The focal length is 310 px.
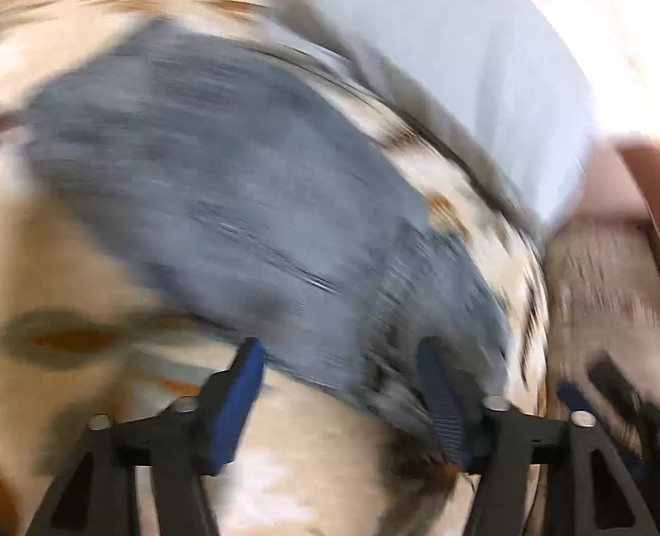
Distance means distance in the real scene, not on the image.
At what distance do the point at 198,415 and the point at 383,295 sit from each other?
13.2 cm

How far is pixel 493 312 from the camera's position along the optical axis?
23.2 cm

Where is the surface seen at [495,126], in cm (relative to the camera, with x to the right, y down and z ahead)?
(19.5, -16.5, 30.7)

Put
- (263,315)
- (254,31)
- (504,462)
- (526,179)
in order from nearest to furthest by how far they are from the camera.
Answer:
(504,462), (263,315), (254,31), (526,179)

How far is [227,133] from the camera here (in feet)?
0.440

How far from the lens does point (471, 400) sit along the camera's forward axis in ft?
0.245

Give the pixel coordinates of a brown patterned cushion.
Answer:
[609, 301]

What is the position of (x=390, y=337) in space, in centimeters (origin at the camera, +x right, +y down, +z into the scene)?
(3.5, 4.1, 17.9)

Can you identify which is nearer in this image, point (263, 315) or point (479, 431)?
point (479, 431)

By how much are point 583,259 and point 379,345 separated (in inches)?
26.23

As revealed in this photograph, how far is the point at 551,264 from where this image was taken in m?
0.596

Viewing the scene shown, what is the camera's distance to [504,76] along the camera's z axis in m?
0.278

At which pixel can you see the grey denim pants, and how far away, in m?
[254, 220], 0.139 m

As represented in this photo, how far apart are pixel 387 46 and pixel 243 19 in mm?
154

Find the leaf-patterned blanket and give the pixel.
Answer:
(56,281)

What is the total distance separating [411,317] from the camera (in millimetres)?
189

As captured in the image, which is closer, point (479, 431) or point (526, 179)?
point (479, 431)

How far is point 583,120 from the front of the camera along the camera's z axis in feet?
1.042

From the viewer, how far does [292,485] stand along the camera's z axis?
0.123 metres

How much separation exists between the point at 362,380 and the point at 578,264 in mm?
668
